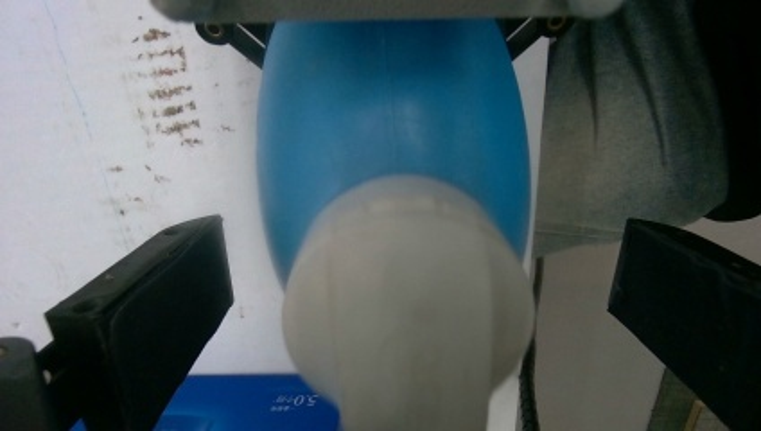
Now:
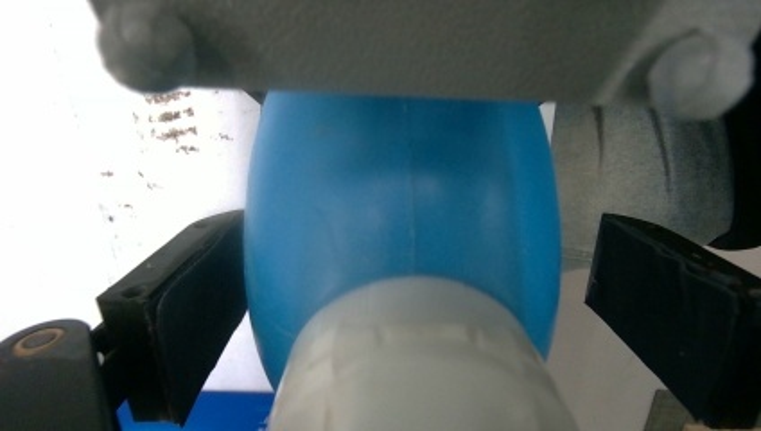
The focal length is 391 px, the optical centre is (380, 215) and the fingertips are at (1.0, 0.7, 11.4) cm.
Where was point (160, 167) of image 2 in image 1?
[167, 160]
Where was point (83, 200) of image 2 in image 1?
[92, 195]
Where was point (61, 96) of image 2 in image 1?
[68, 96]
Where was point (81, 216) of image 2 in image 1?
[91, 211]
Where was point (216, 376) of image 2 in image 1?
[224, 360]
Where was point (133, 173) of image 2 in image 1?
[141, 167]
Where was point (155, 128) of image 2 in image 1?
[159, 123]
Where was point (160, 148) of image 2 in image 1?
[166, 141]
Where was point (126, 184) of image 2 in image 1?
[135, 177]
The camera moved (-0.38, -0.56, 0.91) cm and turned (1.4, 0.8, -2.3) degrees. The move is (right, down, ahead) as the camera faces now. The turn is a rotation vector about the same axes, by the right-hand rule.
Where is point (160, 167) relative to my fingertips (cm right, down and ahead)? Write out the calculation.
Same point in image 1: (167, 160)
Lens distortion: small
With the camera's turn undone = (167, 160) rotated by (-1.4, -0.8, 2.3) degrees = (163, 161)
Disparity in y = 161 - 167 = -6 px, too small to triangulate
Depth by eye ≈ 25.2 cm
Right of the camera = (x - centre x) · depth / focal length = (160 - 380) · 25.2 / 391 = -14.2 cm
Down from the camera = (y - centre y) · depth / focal length = (167 - 215) · 25.2 / 391 = -3.1 cm
From the fingertips = (right, down, depth) - fingertips = (-14.2, -3.1, 25.2) - (1.0, 0.7, 11.4) = (-15.2, -3.8, 13.8) cm
Between the fingers? no
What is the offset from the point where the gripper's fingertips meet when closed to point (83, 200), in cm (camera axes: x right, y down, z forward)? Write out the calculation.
Same point in image 1: (92, 195)
Lens distortion: small
With the camera's turn undone = (92, 195) rotated by (-1.4, -0.8, 2.3) degrees = (85, 193)
Disparity in y = 193 - 200 = -7 px, too small to triangulate
Depth by eye ≈ 26.1 cm
Right of the camera ≈ -20.1 cm
Down from the camera ≈ -1.1 cm
From the fingertips = (right, down, depth) - fingertips = (-20.1, -1.1, 26.1) - (1.0, 0.7, 11.4) = (-21.1, -1.8, 14.7) cm
Between the fingers? no
